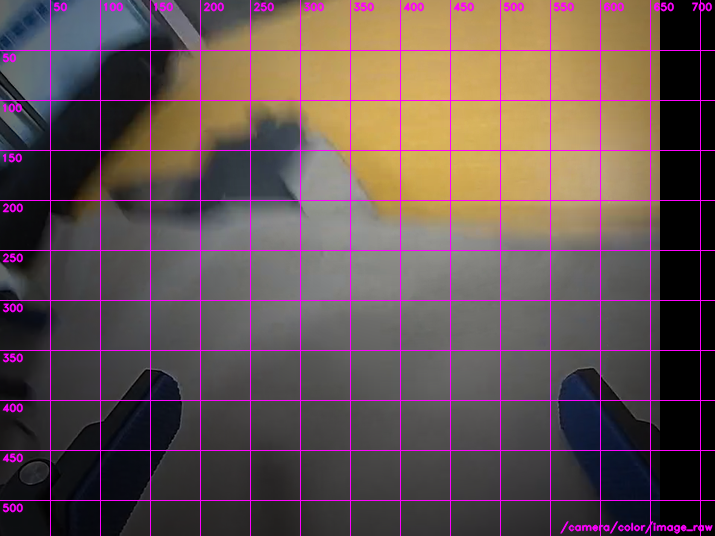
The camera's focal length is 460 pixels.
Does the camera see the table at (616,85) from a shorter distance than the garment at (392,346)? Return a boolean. false
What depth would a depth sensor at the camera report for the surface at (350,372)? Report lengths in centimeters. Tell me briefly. From where the picture was taken, the surface at (350,372) is about 16.7 centimeters away.
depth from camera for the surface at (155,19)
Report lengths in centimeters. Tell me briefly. The distance from the camera to the surface at (155,19) is 205.2 centimeters.
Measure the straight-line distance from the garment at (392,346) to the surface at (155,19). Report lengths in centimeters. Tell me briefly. Straight-line distance, the garment at (392,346) to the surface at (155,19): 249.8 centimeters.
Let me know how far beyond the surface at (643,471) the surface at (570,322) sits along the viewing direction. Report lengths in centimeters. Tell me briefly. With the surface at (643,471) set to zero depth, the surface at (570,322) sits at 7.8 centimeters.
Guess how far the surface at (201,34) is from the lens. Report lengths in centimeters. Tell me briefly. In camera coordinates, the surface at (201,34) has a depth of 240.7 centimeters.
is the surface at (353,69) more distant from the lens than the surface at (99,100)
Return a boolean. false
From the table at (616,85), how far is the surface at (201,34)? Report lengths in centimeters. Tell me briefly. Straight-line distance, the table at (616,85) to the surface at (201,34): 270.9 centimeters.
